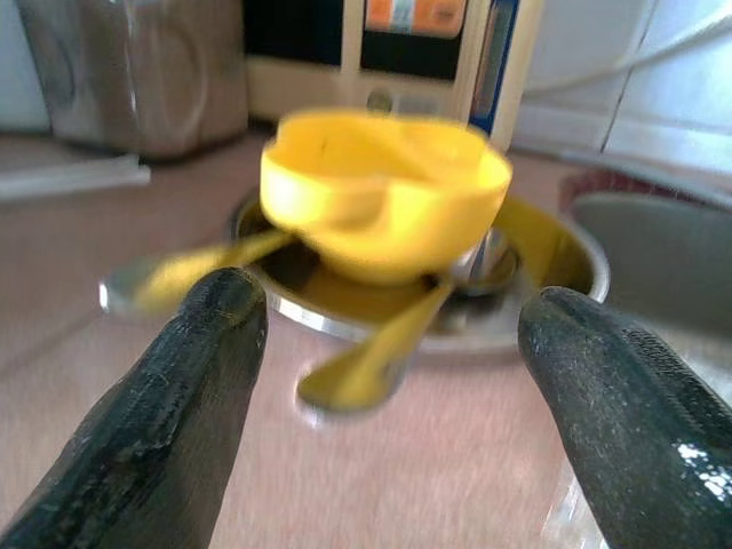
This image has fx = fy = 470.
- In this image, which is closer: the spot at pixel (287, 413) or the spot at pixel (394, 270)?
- The spot at pixel (287, 413)
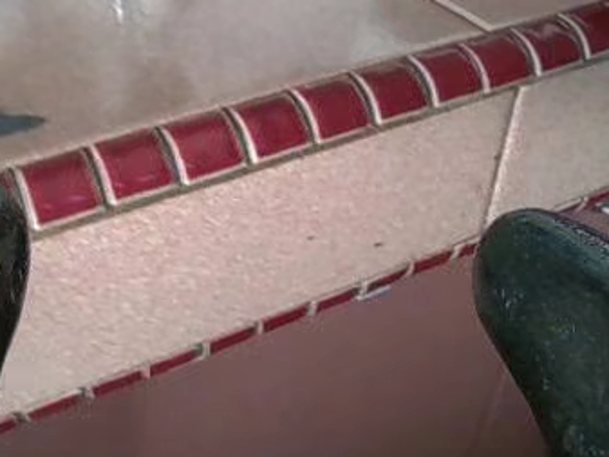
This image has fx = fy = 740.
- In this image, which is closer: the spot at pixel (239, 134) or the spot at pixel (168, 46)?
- The spot at pixel (239, 134)
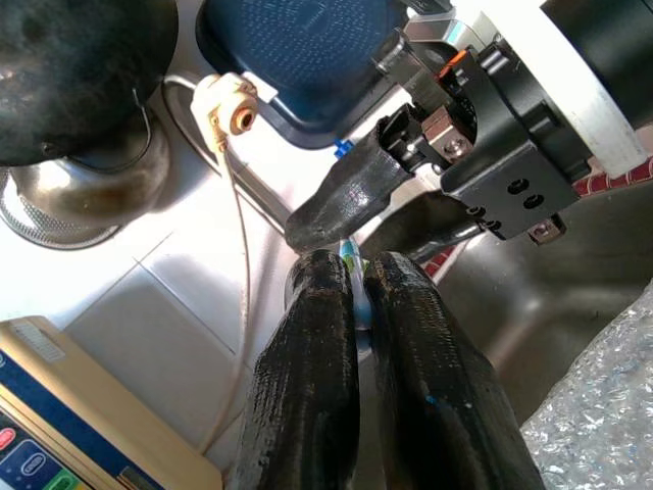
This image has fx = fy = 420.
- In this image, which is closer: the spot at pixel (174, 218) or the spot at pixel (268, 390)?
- The spot at pixel (268, 390)
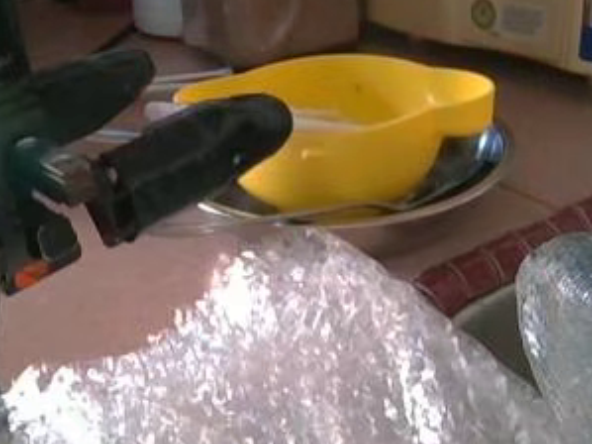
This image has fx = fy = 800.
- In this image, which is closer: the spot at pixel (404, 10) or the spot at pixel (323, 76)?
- The spot at pixel (323, 76)
